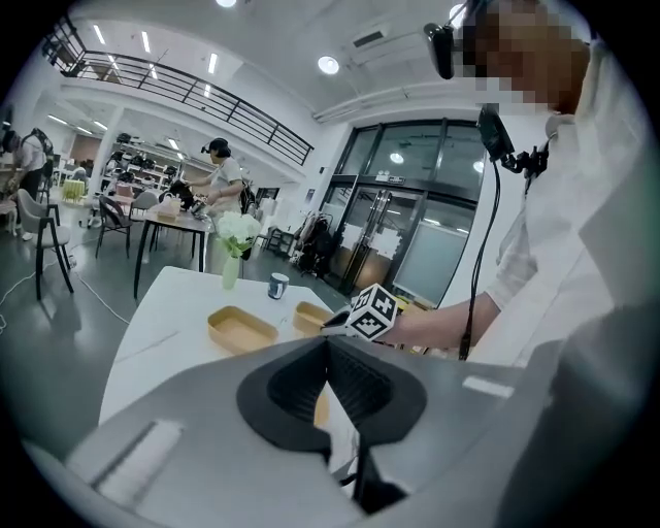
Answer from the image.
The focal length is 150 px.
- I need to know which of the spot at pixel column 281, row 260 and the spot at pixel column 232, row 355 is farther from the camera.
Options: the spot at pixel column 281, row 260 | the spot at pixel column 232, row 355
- the spot at pixel column 281, row 260
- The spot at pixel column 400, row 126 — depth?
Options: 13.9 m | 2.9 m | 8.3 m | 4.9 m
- 2.9 m
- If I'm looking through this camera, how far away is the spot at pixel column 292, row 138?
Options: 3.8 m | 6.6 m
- 3.8 m
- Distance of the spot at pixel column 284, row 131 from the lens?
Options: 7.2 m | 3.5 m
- 3.5 m
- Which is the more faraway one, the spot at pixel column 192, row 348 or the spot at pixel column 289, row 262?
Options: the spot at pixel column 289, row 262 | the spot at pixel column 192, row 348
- the spot at pixel column 289, row 262
